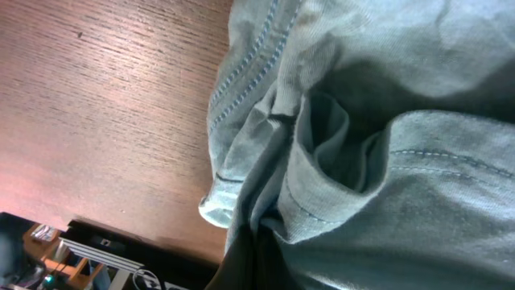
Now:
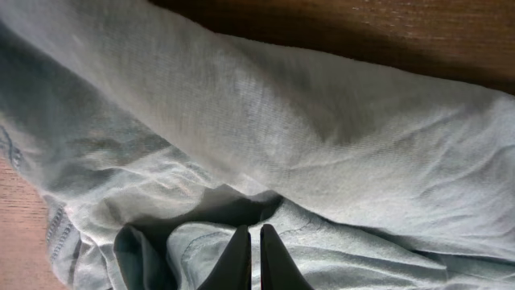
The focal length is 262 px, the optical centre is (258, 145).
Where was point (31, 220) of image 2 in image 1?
[200, 73]
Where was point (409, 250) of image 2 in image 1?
out of view
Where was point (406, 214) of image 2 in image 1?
out of view
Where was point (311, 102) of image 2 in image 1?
out of view
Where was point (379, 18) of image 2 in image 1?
out of view
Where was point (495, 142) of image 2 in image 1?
out of view
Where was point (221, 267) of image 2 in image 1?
on the gripper
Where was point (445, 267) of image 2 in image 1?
out of view
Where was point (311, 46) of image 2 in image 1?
out of view
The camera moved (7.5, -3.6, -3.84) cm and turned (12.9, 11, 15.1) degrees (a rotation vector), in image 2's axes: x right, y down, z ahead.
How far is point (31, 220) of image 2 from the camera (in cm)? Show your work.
Match in image 1: (200, 73)
Lens distortion: small
Corrected for the turn = (200, 73) rotated by (-12.9, -11, -15.1) degrees = (137, 155)
Shift in x = 137 - 31 = 106 px
Pixels from centre = 137 - 258 = -121 px
Depth = (focal length * move right - pixels from centre * move ahead) / shift = (262 * 7.5 - (-121) * (-3.84)) / 106 = (1965 - 464.64) / 106 = 1500.36 / 106 = 14.2 cm
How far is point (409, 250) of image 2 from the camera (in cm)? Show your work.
Match in image 1: out of view, so can't triangulate
Depth by eye: about 14.8 cm
